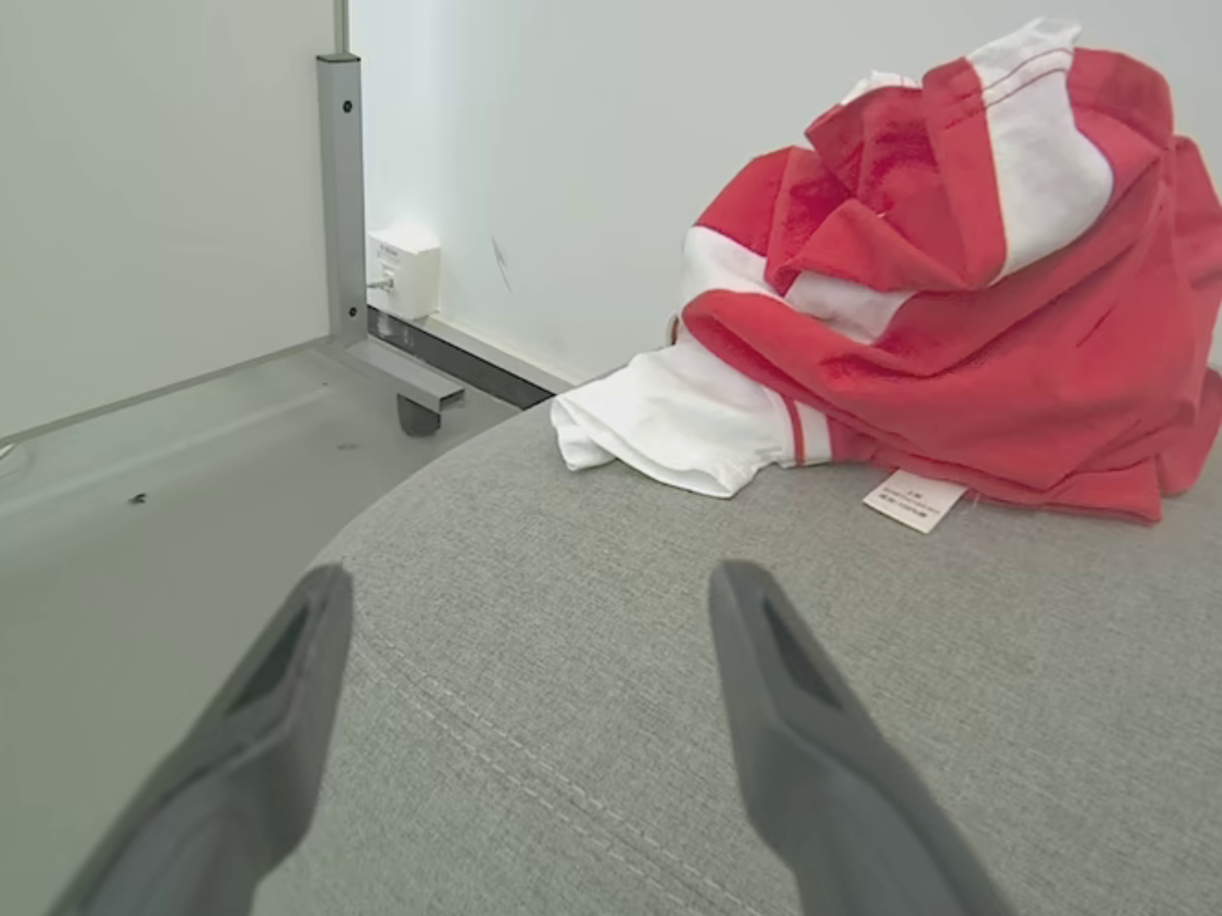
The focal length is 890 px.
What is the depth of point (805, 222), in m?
0.327
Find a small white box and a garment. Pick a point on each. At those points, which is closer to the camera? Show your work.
Small white box: at (400, 286), depth ≈ 106.6 cm
Garment: at (953, 268), depth ≈ 26.0 cm
Comparison: 26.0 < 106.6
Answer: garment
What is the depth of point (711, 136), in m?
0.787
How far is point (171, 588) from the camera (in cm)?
78.5
